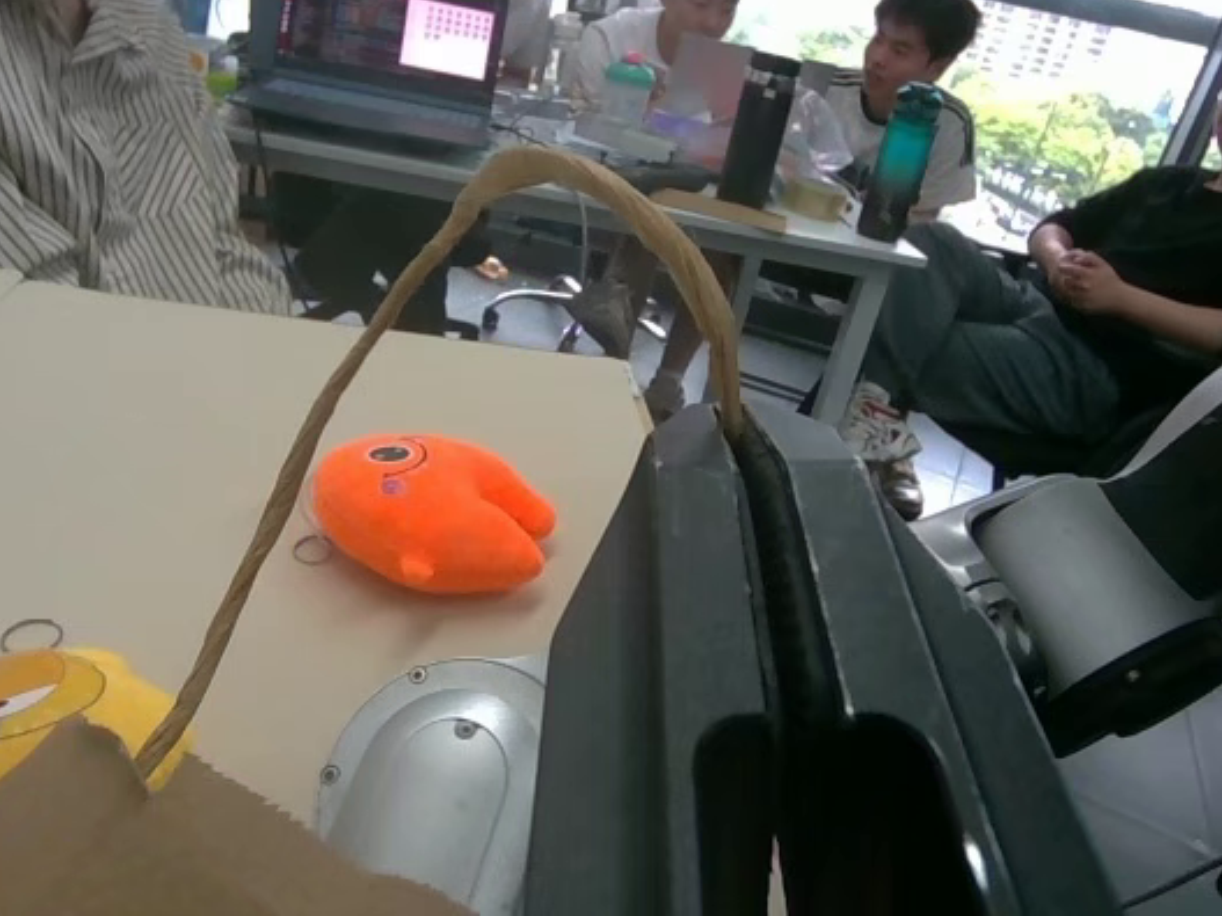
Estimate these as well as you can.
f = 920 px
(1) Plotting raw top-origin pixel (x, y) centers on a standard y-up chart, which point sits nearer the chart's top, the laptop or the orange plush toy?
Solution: the orange plush toy
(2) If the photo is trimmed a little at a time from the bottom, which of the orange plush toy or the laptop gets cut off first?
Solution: the orange plush toy
